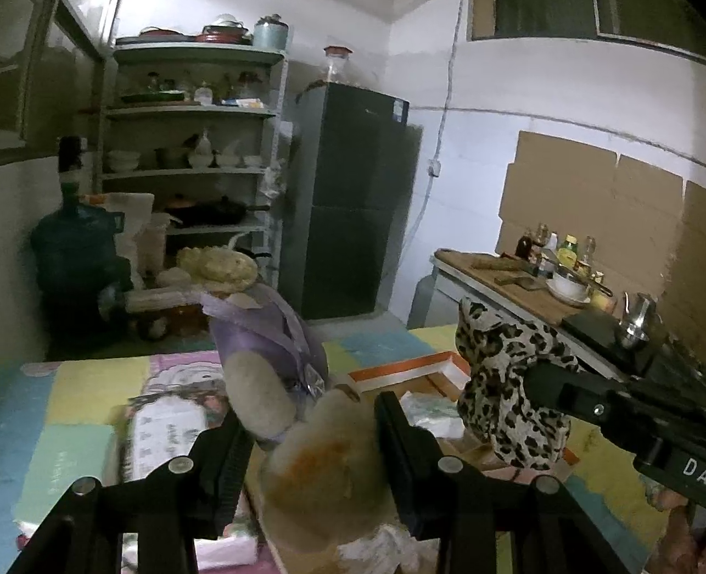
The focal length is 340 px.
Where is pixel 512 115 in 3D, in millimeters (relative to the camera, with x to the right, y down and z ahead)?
(847, -897, 1454)

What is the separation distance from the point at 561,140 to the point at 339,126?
3.785 feet

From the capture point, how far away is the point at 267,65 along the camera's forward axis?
1.75 meters

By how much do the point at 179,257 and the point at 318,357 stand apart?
57.81 inches

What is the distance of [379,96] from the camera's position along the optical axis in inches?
66.81

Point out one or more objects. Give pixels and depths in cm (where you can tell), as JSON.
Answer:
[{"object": "tan plush toy", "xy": [321, 468], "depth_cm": 7.8}, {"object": "wooden counter", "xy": [492, 275], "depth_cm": 114.2}, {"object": "dark fridge", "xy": [354, 199], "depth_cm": 196.4}, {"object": "water jug", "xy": [74, 254]}]

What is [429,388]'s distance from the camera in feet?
1.28

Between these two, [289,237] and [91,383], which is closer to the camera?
[91,383]

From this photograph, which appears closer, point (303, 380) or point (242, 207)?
point (303, 380)

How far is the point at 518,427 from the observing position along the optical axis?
0.433ft

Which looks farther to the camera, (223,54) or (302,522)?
(223,54)

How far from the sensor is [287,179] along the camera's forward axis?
2.13 meters

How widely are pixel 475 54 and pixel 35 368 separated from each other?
2.26 m

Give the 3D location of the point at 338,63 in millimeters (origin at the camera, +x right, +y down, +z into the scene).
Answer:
(-54, -1458, 1845)

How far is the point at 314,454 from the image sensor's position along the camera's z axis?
0.263 feet

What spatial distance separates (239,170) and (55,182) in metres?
1.10

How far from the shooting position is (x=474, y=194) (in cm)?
176.2

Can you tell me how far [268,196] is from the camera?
1.82 meters
